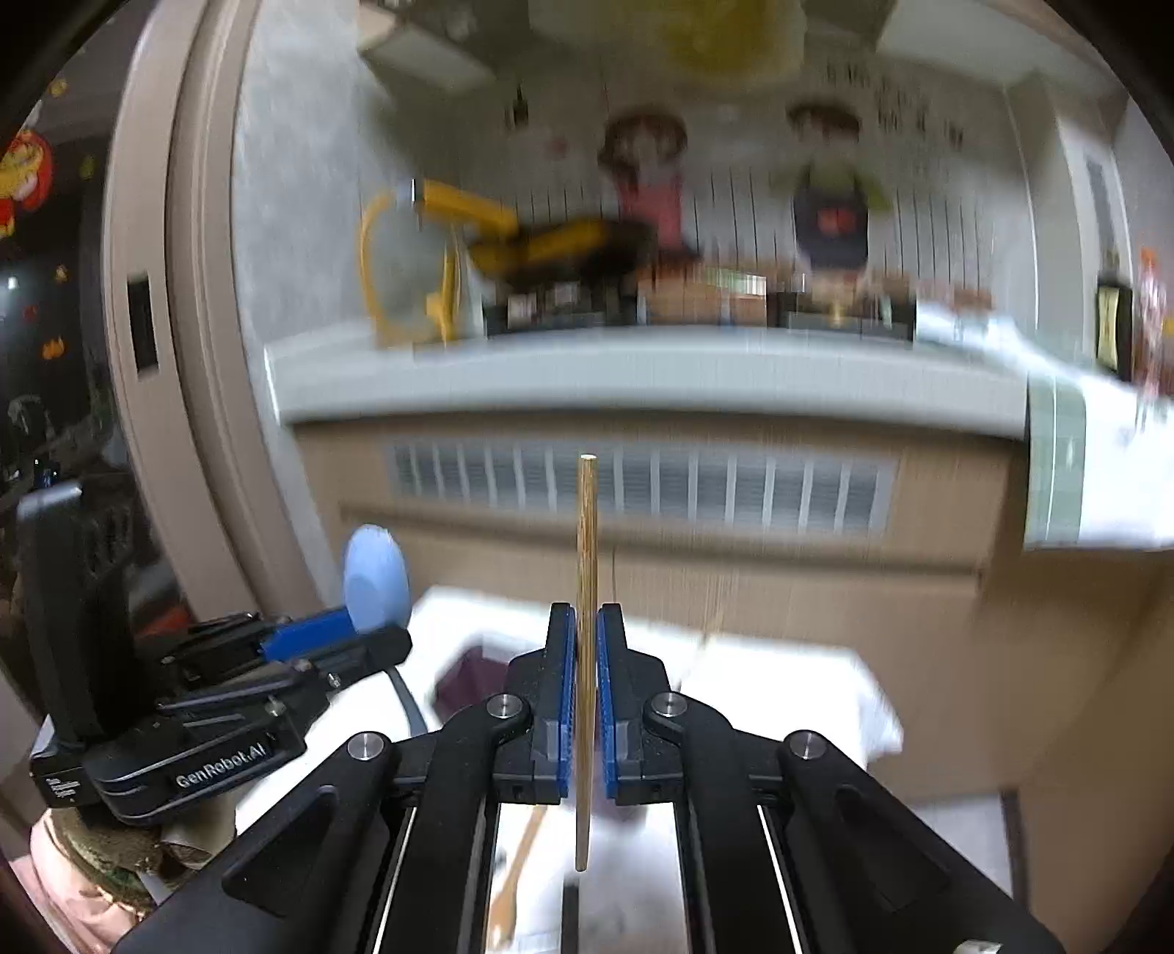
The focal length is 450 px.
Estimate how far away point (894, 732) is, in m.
0.399
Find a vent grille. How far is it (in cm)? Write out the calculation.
Location: (646, 489)
Endpoints: (637, 517), (644, 441)
Size in pixels = √((644 - 637)² + (517 - 441)²) = 76 px
Real size ≈ 8.0 cm
Distance = focal length · real size / size in pixels = 450 · 8.0 / 76 = 47.4 cm
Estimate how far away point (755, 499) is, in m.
0.417
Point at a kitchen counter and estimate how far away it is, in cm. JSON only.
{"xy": [646, 375], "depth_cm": 37.9}
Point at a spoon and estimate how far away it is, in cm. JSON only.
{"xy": [376, 577], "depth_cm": 15.8}
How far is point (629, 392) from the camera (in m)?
0.391
